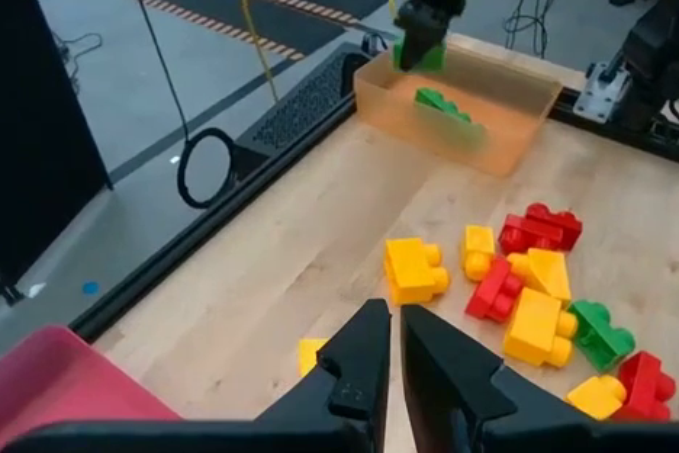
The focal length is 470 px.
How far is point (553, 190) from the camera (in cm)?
62.1
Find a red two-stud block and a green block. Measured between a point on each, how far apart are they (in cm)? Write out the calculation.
Red two-stud block: at (563, 219), depth ≈ 54.4 cm
Green block: at (605, 343), depth ≈ 43.3 cm
Offset across the image ≈ 12.2 cm
Depth offset = 54.4 − 43.3 = 11.1 cm
Distance = √(offset across the image² + depth offset²) = √(12.2² + 11.1²) = 16.5 cm
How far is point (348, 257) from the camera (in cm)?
52.7
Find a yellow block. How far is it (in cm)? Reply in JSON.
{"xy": [598, 397], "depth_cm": 40.0}
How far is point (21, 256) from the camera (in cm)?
146.7
